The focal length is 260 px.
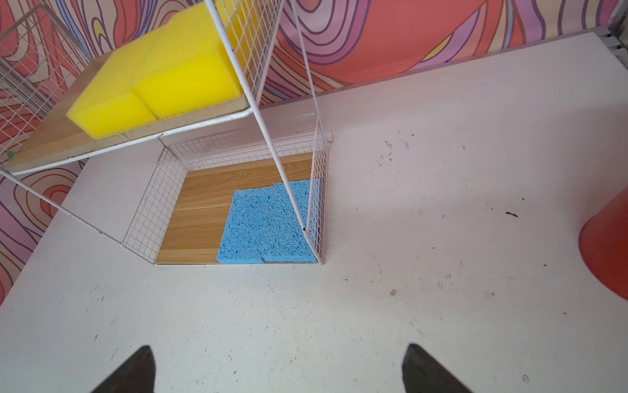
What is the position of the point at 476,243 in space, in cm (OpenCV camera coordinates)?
(18.7, 5.3, 34.3)

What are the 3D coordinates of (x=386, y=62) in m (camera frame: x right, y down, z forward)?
(0.133, -0.243, 0.553)

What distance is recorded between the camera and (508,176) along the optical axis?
1.252 feet

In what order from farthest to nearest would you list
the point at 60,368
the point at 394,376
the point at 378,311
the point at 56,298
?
the point at 56,298, the point at 60,368, the point at 378,311, the point at 394,376

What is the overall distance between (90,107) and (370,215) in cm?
33.7

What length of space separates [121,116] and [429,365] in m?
0.227

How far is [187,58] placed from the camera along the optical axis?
150 millimetres

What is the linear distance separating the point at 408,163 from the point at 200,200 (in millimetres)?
359

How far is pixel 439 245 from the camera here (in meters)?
0.351

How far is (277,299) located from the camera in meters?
0.351

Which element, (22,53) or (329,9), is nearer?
(329,9)

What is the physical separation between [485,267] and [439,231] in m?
0.058

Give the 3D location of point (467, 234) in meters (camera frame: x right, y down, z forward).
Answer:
(0.181, 0.045, 0.351)

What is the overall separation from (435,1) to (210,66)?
0.472 m

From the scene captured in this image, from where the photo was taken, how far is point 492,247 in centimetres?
33.8

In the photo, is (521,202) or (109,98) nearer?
(109,98)

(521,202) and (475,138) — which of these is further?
(475,138)

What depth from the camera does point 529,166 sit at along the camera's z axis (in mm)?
383

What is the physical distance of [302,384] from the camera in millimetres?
294

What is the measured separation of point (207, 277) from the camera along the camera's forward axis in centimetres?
39.2

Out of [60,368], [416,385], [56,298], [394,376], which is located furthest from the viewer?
[56,298]

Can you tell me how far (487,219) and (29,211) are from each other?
0.971m

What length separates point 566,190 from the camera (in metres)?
0.357
